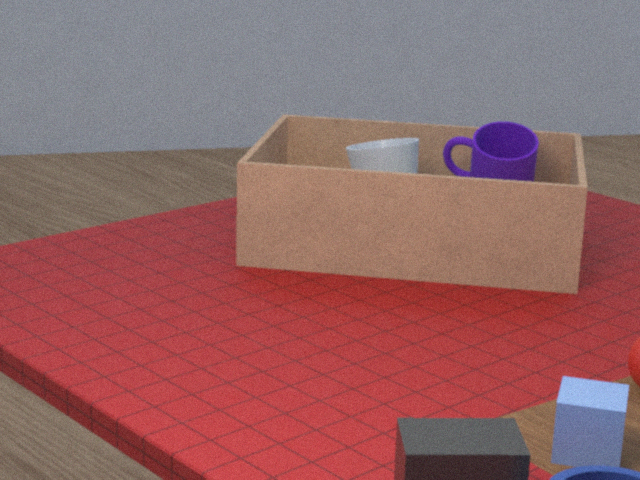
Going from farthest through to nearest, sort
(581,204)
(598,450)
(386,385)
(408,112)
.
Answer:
(408,112) > (581,204) > (386,385) > (598,450)

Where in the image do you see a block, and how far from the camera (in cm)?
[589,423], 96.9 cm

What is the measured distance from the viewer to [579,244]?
1.343 m

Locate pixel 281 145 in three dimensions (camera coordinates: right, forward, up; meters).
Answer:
(-0.049, 1.587, 0.120)

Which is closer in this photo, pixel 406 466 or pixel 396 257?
pixel 406 466

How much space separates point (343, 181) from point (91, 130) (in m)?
3.109

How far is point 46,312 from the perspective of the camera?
49.75 inches

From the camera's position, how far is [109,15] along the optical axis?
4242 millimetres

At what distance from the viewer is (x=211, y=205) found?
164.1 cm

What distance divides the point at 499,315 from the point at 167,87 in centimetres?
321.7

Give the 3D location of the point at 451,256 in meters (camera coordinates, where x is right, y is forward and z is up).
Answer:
(0.144, 1.371, -0.018)

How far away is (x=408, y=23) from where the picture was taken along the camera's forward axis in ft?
14.815

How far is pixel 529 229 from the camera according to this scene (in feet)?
4.419

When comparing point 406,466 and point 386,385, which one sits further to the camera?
point 386,385

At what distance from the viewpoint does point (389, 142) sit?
4.890 feet

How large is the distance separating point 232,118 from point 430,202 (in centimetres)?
315.8

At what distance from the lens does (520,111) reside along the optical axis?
4733mm

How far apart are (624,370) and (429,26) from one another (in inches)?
137.48
